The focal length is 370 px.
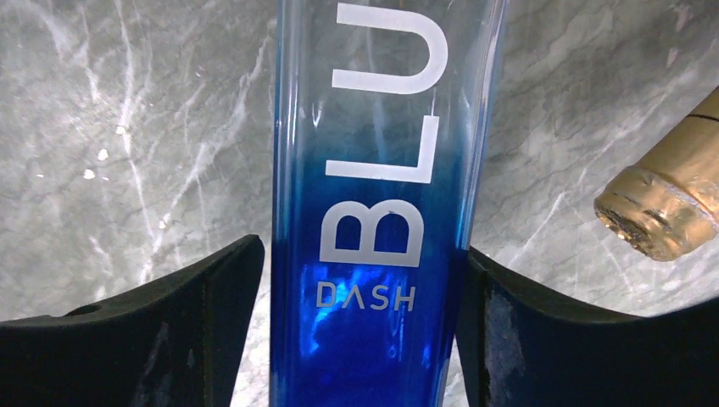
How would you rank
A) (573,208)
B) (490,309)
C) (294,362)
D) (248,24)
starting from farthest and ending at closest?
(573,208), (248,24), (294,362), (490,309)

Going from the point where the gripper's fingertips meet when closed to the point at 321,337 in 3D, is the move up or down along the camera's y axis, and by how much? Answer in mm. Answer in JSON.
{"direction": "down", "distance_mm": 22}

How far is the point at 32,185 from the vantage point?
153 millimetres

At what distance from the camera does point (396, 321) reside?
0.369ft

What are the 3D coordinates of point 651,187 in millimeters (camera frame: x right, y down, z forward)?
(81, -4, 104)

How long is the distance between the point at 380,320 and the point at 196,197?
9.9cm

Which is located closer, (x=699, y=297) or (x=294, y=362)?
(x=294, y=362)

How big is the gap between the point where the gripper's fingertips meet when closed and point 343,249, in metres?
0.044

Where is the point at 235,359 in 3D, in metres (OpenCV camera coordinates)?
(-0.043, 0.052, 0.121)

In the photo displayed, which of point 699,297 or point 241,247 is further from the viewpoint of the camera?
point 699,297

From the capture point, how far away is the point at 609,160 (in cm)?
16.7

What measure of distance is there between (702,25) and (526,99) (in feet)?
0.260

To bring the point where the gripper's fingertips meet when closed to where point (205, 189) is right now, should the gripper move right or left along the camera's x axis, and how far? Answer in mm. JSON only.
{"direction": "left", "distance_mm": 64}

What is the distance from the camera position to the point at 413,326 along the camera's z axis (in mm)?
113

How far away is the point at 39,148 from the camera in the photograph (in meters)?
0.150

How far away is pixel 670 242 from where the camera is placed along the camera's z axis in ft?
0.337

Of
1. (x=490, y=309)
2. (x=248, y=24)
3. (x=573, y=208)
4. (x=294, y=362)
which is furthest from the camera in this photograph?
(x=573, y=208)

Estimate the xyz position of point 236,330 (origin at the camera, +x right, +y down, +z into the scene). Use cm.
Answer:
(-4.3, 4.3, 12.1)

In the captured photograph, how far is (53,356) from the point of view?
52 mm

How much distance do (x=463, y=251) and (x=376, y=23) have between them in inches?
2.72

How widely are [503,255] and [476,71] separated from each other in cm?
10.4

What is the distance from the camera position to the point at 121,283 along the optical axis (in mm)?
167

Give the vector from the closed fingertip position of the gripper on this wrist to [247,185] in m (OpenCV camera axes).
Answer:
(-0.046, -0.026, 0.010)

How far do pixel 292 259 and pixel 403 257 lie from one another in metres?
0.032

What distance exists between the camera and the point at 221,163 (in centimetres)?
15.6

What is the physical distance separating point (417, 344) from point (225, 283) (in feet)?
0.204

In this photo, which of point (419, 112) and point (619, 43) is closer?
point (419, 112)
